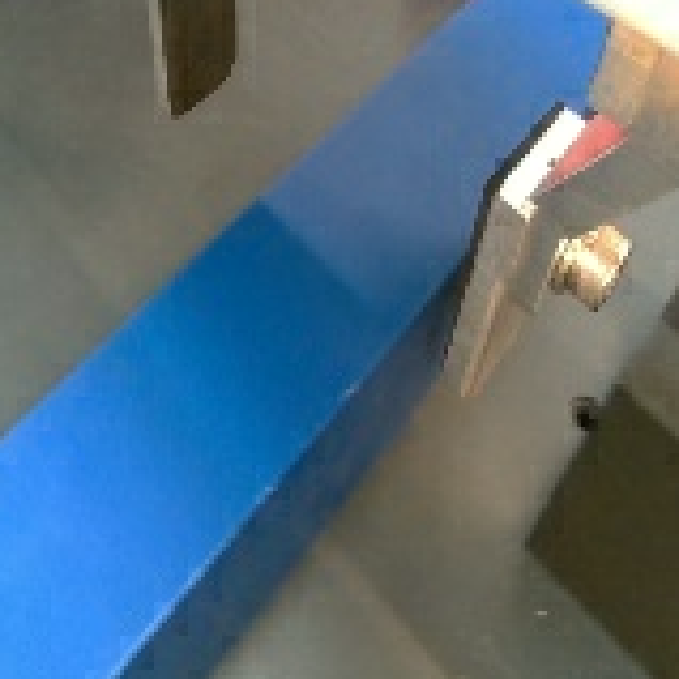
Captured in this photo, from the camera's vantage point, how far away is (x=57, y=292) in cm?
16.7

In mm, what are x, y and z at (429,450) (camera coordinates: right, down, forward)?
(20, 19, 156)

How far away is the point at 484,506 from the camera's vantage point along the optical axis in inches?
5.93

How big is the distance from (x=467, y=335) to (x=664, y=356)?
0.200 ft

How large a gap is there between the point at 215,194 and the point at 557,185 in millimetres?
105

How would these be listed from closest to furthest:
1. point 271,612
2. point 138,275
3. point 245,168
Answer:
point 271,612
point 138,275
point 245,168

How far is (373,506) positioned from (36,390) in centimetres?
8.2

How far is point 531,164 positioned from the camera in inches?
4.56

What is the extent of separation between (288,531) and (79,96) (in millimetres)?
134

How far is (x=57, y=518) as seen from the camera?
102mm

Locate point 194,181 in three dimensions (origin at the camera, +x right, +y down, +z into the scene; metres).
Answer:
(-0.042, -0.034, 0.188)

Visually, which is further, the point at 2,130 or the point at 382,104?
the point at 2,130

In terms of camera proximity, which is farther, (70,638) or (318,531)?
(318,531)

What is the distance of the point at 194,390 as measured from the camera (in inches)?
4.52

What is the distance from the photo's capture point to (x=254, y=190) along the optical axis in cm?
18.8

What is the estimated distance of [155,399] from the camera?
0.113 meters

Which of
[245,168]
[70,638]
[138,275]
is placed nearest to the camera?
[70,638]

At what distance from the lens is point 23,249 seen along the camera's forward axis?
0.173 metres

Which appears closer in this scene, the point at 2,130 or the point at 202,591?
the point at 202,591

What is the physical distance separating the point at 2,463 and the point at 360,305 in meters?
0.066

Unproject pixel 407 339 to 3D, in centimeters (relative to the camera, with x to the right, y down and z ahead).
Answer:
(1.3, 0.0, 12.9)

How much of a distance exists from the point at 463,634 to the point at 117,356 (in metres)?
0.080

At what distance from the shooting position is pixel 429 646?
13.6 cm
